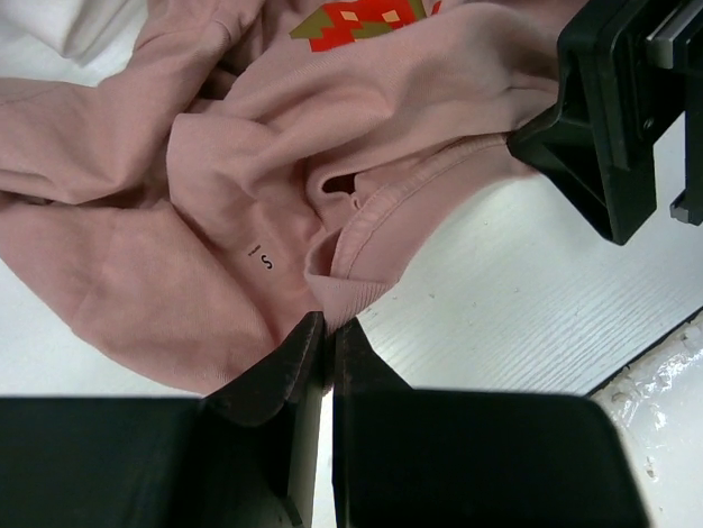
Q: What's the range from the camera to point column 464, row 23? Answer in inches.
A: 6.4 inches.
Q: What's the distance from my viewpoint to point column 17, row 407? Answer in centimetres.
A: 3.3 centimetres.
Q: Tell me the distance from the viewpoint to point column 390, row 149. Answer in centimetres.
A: 18.5 centimetres.
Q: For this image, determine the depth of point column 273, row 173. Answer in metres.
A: 0.182 metres.
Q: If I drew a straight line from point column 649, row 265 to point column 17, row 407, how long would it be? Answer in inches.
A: 11.8 inches.
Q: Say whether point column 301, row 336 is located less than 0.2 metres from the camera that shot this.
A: Yes.
